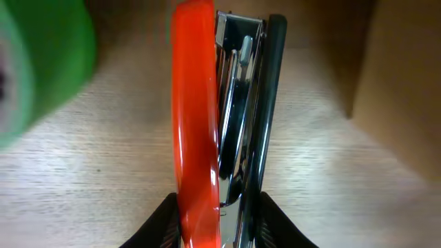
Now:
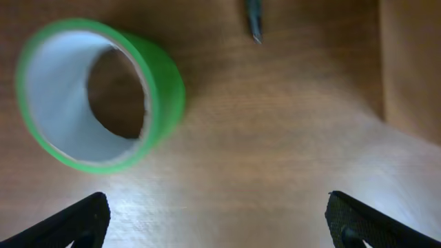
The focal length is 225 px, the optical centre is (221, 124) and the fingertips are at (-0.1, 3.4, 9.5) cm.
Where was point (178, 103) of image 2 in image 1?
[77, 62]
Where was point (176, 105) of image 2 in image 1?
[73, 65]
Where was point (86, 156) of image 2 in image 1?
out of view
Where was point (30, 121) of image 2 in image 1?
out of view
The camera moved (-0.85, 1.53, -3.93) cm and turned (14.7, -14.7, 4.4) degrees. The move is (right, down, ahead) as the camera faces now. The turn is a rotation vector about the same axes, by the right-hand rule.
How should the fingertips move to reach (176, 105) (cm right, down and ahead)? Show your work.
Same point in image 1: (73, 65)
Lens distortion: small
With the camera's turn undone = (73, 65) rotated by (-14.7, 14.7, -4.4) degrees = (146, 135)
Shift in x = 146 - 176 = -30 px
Pixels from centre = 146 - 221 = -75 px
Depth = (focal length · move right - pixels from centre · move ahead) / shift = (225 · (-0.85) - (-75) · (-3.93)) / (-30) = (-191.25 - 294.75) / (-30) = -486 / (-30) = 16.2 cm
Right of the camera = (x - centre x) · depth / focal length = (176 - 221) · 16.2 / 225 = -3.2 cm
Down from the camera = (y - centre y) · depth / focal length = (105 - 124) · 16.2 / 225 = -1.4 cm
Offset = (right, down, depth) - fingertips = (-3.2, -1.4, 16.2) - (-0.1, 3.4, 9.5) = (-3.1, -4.8, 6.7) cm
If I closed now, would that point be between the fingertips? no
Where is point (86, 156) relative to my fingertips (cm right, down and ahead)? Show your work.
Same point in image 1: out of view, so can't triangulate
Depth by eye ≈ 14.6 cm
Right of the camera = (x - centre x) · depth / focal length = (86 - 221) · 14.6 / 225 = -8.8 cm
Down from the camera = (y - centre y) · depth / focal length = (156 - 124) · 14.6 / 225 = 2.1 cm
Offset = (right, down, depth) - fingertips = (-8.8, 2.1, 14.6) - (-0.1, 3.4, 9.5) = (-8.7, -1.3, 5.1) cm
If I closed now, would that point be between the fingertips? no
